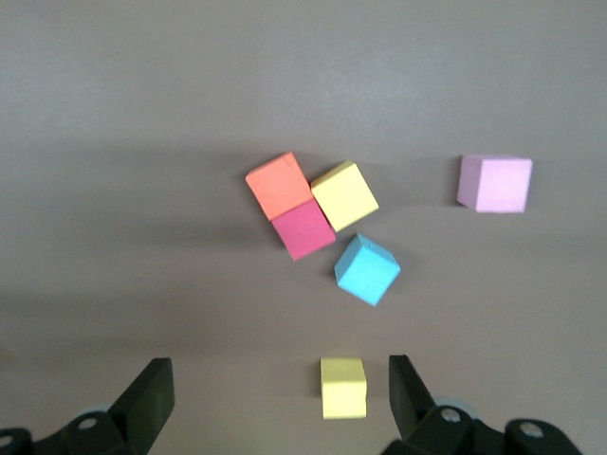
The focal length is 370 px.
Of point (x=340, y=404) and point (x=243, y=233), point (x=340, y=404) is higher.
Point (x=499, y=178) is six centimetres above the table.
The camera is forty-nine centimetres above the table.
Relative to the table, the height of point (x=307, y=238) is six centimetres.
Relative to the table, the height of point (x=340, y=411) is five centimetres.
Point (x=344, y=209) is six centimetres above the table.
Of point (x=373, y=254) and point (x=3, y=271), point (x=3, y=271) is lower.
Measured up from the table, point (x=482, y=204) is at six centimetres.
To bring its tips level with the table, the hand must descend thirty-five centimetres.
